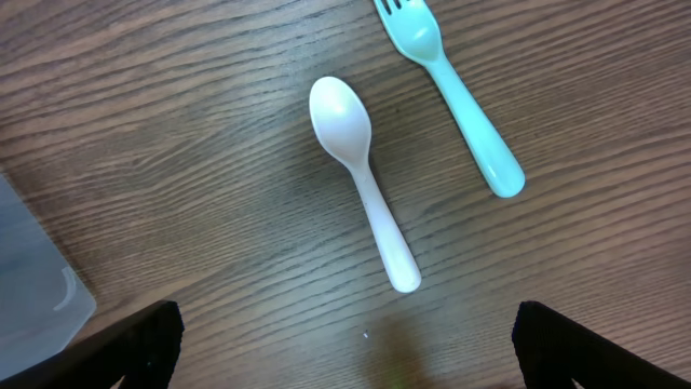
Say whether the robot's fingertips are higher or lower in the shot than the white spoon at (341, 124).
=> lower
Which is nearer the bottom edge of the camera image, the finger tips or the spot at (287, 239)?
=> the finger tips
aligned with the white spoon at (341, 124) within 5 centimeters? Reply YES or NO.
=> YES
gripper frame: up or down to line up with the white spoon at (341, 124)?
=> up
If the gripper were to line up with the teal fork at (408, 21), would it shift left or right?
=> right
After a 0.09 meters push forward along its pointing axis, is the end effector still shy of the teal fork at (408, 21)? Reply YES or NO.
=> YES
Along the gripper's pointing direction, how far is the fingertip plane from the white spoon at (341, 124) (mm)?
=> 129 millimeters
